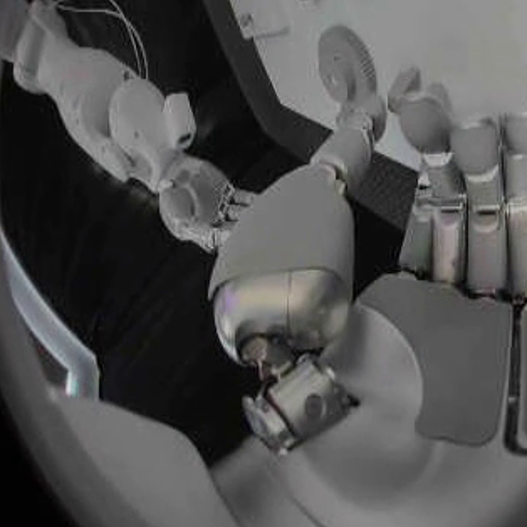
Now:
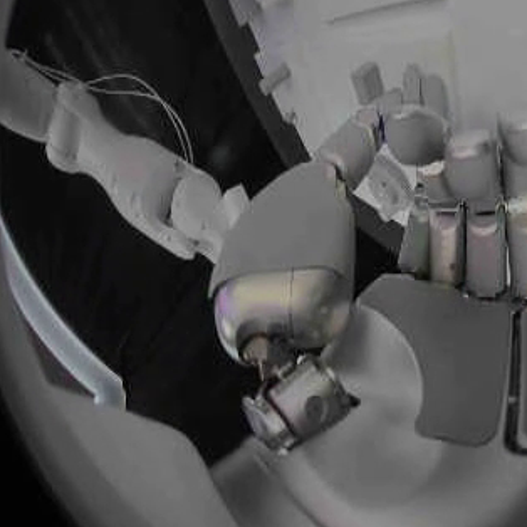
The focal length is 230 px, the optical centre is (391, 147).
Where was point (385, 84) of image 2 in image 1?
out of view
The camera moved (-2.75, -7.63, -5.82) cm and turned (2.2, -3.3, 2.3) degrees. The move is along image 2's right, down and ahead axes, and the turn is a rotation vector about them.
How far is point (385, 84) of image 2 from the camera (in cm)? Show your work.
Same point in image 1: out of view, so can't triangulate
Estimated depth ~ 16.2 cm
